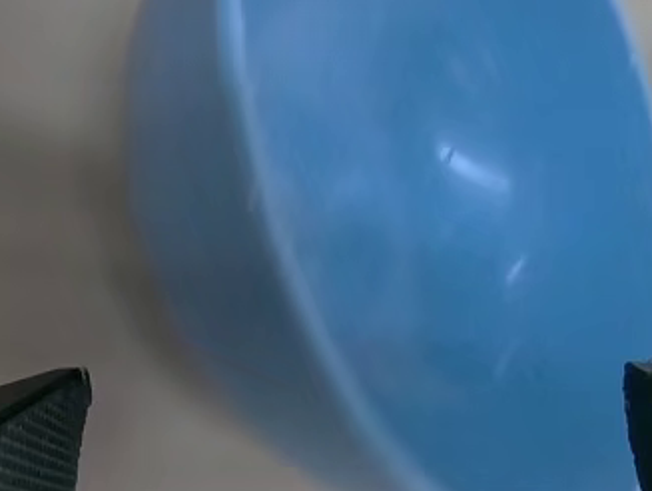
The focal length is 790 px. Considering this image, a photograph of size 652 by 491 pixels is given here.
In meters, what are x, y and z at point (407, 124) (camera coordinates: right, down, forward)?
(0.020, -0.029, 0.197)

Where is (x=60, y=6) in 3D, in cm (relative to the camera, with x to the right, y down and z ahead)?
(-4.7, -4.2, 14.1)

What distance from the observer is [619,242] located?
0.636ft

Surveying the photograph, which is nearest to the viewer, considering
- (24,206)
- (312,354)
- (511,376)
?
(312,354)

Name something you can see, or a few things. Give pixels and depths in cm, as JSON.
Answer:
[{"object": "blue bowl", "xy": [439, 208], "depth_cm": 19.9}]

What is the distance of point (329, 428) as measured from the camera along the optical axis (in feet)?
0.32

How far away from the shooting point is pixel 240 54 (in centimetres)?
9.0

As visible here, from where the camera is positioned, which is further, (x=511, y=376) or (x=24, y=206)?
(x=511, y=376)

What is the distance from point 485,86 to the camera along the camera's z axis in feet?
0.65

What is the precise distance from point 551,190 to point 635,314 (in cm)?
3.7

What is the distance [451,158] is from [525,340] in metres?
0.05

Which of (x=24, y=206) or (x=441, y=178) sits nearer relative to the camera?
(x=24, y=206)

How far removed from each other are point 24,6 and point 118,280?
0.05 meters

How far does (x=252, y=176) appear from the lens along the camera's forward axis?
91 millimetres

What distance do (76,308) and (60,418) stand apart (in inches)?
1.64

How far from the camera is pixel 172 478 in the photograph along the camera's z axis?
0.407 feet

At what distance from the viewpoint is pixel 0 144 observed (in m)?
0.12

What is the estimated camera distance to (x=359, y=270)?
0.19 m
